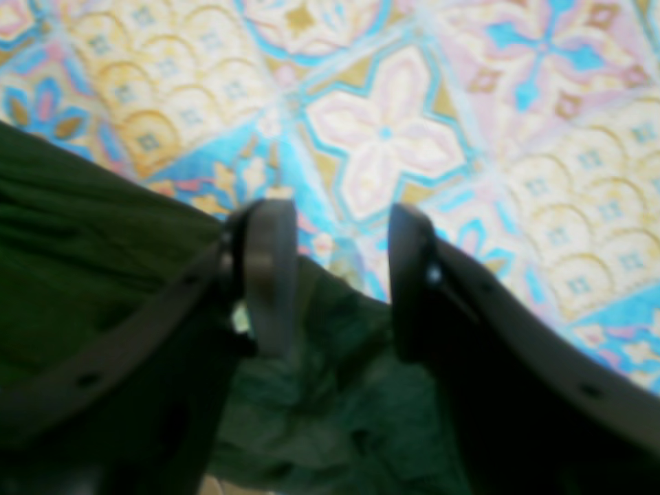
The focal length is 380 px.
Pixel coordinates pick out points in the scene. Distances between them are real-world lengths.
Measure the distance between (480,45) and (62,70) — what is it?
0.734 ft

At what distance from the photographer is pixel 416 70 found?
193 mm

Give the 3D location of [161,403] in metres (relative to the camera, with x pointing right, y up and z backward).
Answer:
(-0.030, -0.028, -0.067)

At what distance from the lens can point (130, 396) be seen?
0.059 meters

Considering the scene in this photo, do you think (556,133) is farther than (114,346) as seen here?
Yes

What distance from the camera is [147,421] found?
64 millimetres

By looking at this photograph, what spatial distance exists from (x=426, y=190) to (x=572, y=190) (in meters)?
0.075

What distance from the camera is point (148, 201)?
0.195 meters

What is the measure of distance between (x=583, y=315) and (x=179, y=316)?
208 millimetres

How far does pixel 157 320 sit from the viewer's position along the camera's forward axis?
73 millimetres

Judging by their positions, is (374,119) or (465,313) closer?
(465,313)

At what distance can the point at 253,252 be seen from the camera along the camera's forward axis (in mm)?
88

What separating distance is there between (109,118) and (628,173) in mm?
276

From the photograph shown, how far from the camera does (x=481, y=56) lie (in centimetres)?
19.0

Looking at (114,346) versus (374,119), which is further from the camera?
(374,119)

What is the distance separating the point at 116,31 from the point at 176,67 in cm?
3.8

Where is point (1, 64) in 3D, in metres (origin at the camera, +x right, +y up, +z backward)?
(-0.182, 0.102, -0.209)

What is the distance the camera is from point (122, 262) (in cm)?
19.1

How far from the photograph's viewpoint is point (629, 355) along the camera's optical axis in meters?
0.198

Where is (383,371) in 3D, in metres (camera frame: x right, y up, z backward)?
(0.026, -0.061, -0.185)

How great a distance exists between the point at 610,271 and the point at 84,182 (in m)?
0.275
